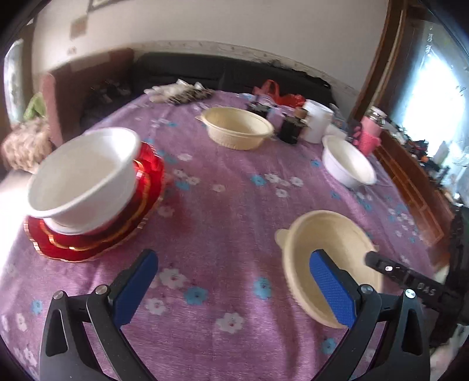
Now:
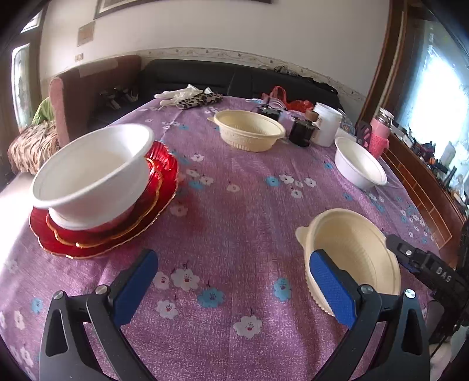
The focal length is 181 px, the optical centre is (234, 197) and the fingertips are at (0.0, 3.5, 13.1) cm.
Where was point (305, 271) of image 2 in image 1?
[285, 270]
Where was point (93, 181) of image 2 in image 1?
[85, 190]
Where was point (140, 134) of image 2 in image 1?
[128, 139]
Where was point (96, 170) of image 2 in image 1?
[88, 172]
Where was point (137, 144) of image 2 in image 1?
[125, 149]
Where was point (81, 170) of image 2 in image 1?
[73, 173]
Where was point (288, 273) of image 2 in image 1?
[269, 272]
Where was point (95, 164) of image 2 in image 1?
[86, 167]
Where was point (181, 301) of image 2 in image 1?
[169, 298]
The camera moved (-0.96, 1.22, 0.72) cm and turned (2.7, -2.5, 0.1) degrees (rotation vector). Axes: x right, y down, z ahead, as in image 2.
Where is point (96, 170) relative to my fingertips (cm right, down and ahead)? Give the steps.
Match in image 1: (88, 172)
Lens distortion: large, but it mostly cancels out here
With the camera's turn undone = (88, 172) rotated by (-2.7, 2.5, -0.1) degrees = (101, 182)
Disparity in y = 182 - 170 = 12 px
Pixels from centre = 182 - 197 = -15 px
Depth = (focal length * move down - pixels from centre * move ahead) / disparity = (181 * 1.22 - (-15) * 0.72) / 12 = (220.82 - (-10.8)) / 12 = 231.62 / 12 = 19.3 cm
Right of the camera ~ -18.9 cm
Down from the camera ~ -3.7 cm
Offset = (right, down, depth) - fingertips = (-18.9, -3.7, 19.3) - (0.0, 3.5, 13.1) = (-18.9, -7.2, 6.2) cm
Is that point where the fingertips would close? no
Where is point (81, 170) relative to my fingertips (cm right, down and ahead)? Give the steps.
Match in image 1: (73, 173)
Lens distortion: large, but it mostly cancels out here
With the camera's turn undone = (73, 173) rotated by (-2.7, 2.5, -0.1) degrees = (87, 183)
Disparity in y = 183 - 170 = 13 px
Pixels from centre = 183 - 197 = -14 px
Depth = (focal length * move down - pixels from centre * move ahead) / disparity = (181 * 1.22 - (-14) * 0.72) / 13 = (220.82 - (-10.08)) / 13 = 230.9 / 13 = 17.8 cm
Right of the camera ~ -20.9 cm
Down from the camera ~ -3.7 cm
Offset = (right, down, depth) - fingertips = (-20.9, -3.7, 17.8) - (0.0, 3.5, 13.1) = (-20.9, -7.2, 4.7) cm
Is that point where the fingertips would close? no
